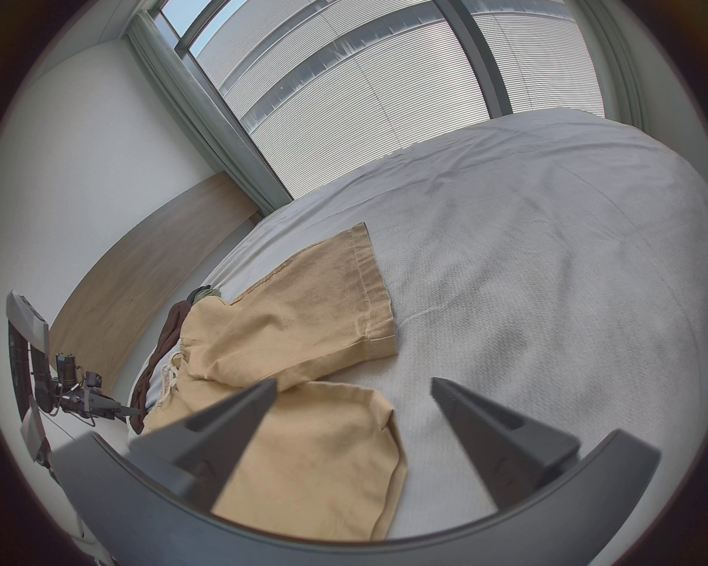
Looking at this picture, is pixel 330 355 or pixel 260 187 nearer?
pixel 330 355

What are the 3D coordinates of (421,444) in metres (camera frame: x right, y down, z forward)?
(0.038, 0.089, 0.083)

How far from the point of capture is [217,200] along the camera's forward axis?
3.264 ft

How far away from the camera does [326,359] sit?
0.430 ft

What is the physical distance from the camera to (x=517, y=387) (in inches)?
2.89

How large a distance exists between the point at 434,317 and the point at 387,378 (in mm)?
55

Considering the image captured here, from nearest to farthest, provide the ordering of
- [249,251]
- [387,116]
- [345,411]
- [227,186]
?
[345,411], [249,251], [387,116], [227,186]

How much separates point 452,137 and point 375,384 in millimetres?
784

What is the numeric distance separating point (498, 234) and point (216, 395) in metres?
0.344

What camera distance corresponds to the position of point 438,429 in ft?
0.276

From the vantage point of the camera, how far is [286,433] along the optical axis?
0.114 metres

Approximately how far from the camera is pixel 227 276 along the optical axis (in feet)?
2.030

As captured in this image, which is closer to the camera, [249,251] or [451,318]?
[451,318]

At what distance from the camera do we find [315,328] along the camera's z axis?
17.6cm

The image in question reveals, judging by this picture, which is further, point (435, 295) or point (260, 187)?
point (260, 187)

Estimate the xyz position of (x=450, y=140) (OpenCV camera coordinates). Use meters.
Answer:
(0.324, -0.477, 0.496)

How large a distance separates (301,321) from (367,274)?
86 mm

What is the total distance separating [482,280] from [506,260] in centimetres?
3.0

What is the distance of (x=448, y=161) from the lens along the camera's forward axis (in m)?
0.349

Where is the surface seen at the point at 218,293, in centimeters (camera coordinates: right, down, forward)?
(-38.9, 2.7, 48.3)

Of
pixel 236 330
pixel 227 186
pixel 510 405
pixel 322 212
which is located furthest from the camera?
pixel 227 186

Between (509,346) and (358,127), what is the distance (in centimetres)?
116.8

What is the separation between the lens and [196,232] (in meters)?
0.869
